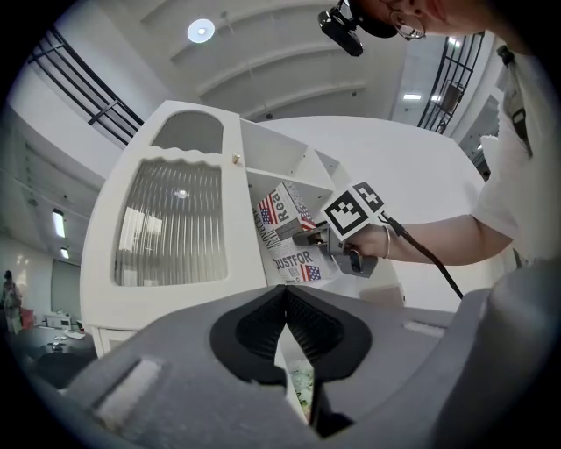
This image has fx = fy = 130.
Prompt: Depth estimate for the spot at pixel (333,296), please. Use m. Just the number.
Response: 0.083

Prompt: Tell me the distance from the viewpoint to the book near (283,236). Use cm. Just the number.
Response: 35.5

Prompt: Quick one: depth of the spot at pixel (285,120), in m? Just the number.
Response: 1.559

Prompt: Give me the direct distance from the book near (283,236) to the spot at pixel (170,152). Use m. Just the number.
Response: 0.345

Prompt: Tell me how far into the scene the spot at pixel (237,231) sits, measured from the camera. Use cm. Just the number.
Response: 23.0

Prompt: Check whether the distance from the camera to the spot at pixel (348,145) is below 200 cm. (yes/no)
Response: Yes

